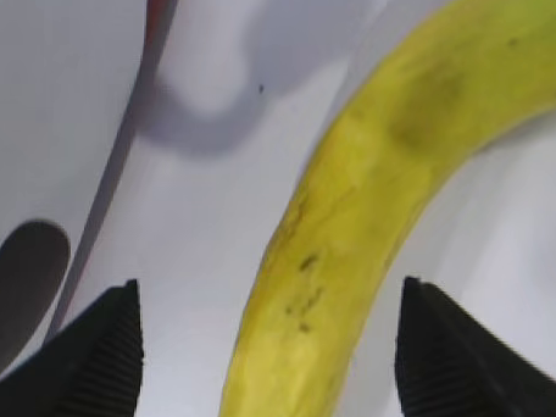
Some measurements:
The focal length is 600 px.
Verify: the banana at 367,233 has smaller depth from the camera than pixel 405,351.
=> no
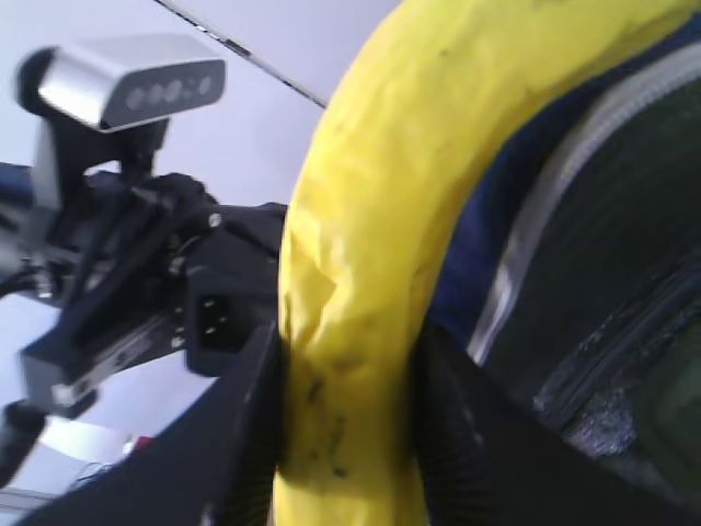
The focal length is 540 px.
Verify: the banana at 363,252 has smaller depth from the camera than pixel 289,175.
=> yes
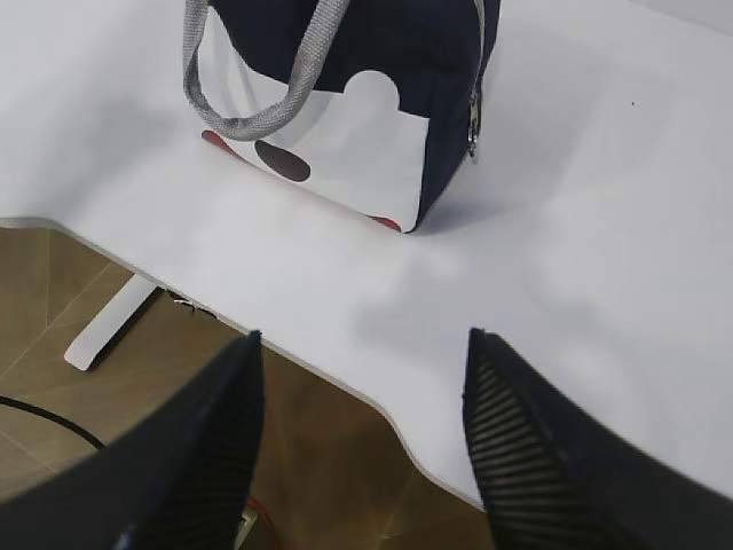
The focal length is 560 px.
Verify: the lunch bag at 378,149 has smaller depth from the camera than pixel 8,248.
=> yes
